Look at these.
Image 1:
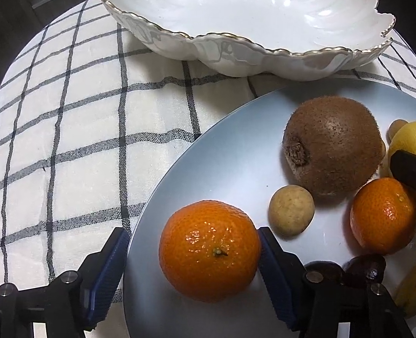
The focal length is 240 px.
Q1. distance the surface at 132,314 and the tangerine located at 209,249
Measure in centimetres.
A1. I'd say 5.5cm.

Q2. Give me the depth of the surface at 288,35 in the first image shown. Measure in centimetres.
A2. 20.0cm or so.

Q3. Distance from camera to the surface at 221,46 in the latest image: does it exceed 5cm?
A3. Yes.

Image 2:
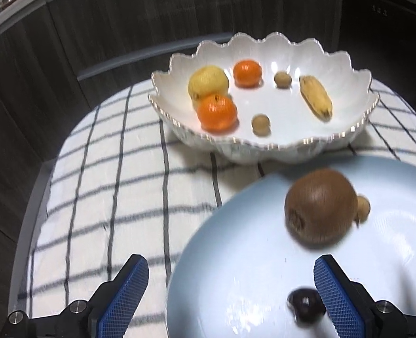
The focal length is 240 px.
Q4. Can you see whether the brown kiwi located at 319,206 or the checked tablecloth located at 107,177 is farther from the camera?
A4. Farther: the checked tablecloth

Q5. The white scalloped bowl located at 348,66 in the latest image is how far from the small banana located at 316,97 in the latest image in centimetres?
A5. That's roughly 8.1cm.

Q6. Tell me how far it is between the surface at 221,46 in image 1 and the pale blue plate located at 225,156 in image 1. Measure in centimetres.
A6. Roughly 6.3cm in a straight line.

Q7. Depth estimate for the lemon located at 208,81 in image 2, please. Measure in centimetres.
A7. Roughly 29.9cm.

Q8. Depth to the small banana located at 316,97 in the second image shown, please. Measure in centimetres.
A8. 29.0cm, roughly.

